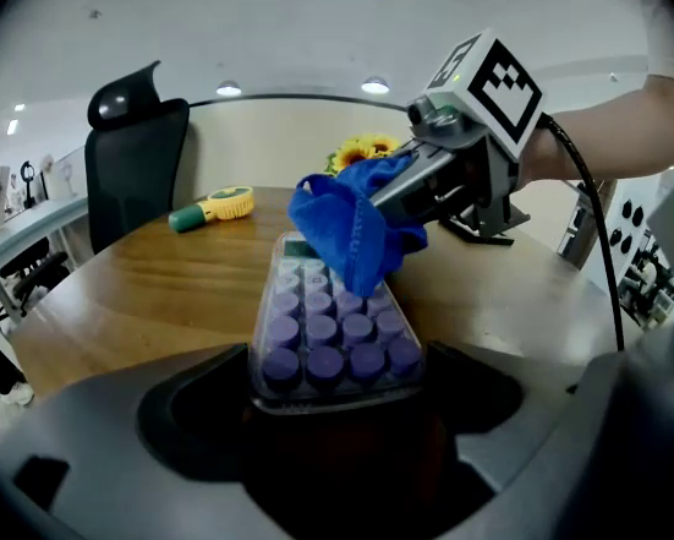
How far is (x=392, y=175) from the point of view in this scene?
0.136 metres

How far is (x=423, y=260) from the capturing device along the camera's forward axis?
0.231 metres

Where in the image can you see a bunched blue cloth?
[352, 225]

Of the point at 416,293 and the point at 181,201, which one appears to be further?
the point at 181,201

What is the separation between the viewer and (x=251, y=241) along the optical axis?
0.224 m

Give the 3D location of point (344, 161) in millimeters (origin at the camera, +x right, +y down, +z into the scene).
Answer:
(14, -219, 333)

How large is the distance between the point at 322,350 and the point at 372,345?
0.095 ft

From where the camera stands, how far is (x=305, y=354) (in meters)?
0.095

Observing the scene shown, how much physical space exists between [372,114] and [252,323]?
55.8 cm

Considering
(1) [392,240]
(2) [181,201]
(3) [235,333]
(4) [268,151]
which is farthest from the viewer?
(2) [181,201]

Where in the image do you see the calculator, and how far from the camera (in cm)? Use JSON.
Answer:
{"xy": [324, 332], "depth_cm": 9.8}

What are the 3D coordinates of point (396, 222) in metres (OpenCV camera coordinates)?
(0.047, -0.037, 0.135)

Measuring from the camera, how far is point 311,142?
44.4 cm

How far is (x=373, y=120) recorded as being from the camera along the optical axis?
40.6 centimetres

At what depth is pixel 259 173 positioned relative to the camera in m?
0.490

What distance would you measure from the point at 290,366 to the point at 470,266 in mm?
265

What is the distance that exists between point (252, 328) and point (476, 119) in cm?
21.3

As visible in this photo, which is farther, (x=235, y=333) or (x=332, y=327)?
(x=235, y=333)

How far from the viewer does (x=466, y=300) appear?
169 mm
